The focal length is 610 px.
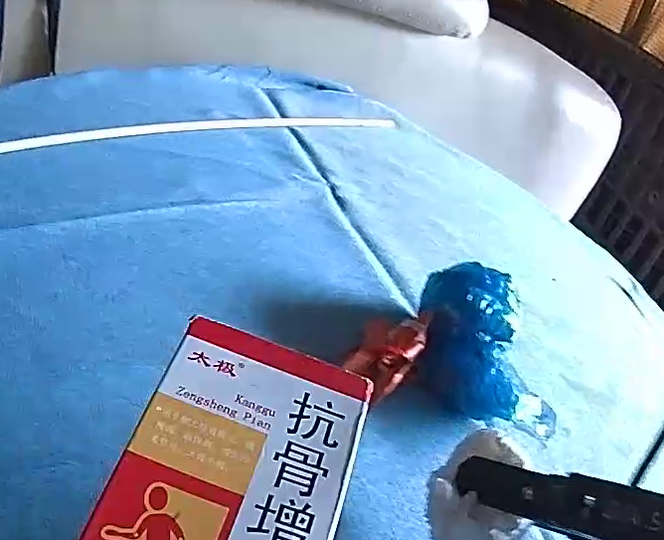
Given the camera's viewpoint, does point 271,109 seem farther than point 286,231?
Yes

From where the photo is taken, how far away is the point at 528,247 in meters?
0.626

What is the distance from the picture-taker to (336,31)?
74.6 cm

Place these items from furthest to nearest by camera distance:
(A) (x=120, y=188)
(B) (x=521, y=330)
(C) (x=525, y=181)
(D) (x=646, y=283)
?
(D) (x=646, y=283), (C) (x=525, y=181), (B) (x=521, y=330), (A) (x=120, y=188)

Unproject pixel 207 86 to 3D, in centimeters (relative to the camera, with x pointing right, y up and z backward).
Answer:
(-13.0, 21.2, -66.4)

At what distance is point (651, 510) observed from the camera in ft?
0.512

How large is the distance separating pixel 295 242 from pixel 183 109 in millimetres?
228

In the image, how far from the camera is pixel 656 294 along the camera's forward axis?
192.8 centimetres

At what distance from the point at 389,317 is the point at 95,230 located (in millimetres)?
200

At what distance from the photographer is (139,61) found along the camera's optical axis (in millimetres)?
685

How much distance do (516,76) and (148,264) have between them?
0.699 metres

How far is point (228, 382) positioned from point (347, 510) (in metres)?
0.165

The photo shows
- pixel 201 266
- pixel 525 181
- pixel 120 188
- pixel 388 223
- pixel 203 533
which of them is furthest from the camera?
pixel 525 181

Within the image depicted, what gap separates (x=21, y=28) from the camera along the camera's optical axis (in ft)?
2.008

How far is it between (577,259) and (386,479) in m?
0.478

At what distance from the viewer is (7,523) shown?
0.193 meters

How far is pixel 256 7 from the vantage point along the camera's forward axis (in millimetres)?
697

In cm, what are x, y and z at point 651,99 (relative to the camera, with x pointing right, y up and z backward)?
(120.4, 67.8, -198.8)

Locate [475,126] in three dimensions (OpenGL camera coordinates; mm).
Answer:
(218, 216, -877)

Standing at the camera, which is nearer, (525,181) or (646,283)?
(525,181)

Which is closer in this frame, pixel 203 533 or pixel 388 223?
pixel 203 533

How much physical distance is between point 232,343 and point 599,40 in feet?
8.138

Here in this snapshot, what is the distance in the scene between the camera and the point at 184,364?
129 millimetres
